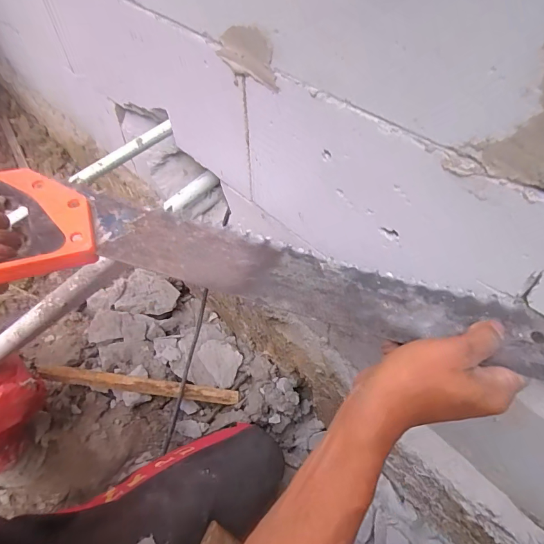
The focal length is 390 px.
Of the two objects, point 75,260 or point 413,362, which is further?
point 75,260

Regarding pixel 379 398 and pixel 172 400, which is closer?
pixel 379 398

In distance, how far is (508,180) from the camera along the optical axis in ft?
0.920

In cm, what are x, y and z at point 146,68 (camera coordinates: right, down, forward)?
(-19.2, -30.9, 59.4)

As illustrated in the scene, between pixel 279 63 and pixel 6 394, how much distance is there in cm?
61.0

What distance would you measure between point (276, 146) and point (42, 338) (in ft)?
2.401

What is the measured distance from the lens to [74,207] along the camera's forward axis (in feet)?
1.144

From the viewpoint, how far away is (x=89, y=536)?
45.9cm

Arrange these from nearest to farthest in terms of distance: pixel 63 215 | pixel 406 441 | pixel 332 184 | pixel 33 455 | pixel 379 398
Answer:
pixel 379 398
pixel 63 215
pixel 332 184
pixel 406 441
pixel 33 455

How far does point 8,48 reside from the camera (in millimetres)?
1131

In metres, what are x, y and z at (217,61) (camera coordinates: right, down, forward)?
(-0.063, -0.243, 0.454)

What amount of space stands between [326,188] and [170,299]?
1.977 ft

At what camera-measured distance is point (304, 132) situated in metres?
0.413

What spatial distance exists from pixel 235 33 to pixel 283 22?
7.3 centimetres

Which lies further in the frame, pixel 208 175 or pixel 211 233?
pixel 208 175

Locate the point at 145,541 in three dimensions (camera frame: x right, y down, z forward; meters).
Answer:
(-0.165, 0.351, 0.483)

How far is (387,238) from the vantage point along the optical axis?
0.403 meters

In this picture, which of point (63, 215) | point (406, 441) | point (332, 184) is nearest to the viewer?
point (63, 215)

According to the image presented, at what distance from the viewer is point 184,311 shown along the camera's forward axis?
0.967 metres

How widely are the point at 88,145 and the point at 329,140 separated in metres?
0.914

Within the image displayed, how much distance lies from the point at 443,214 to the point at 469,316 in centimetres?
8.9

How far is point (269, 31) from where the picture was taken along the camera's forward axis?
0.378 metres

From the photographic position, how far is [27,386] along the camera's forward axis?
0.622m
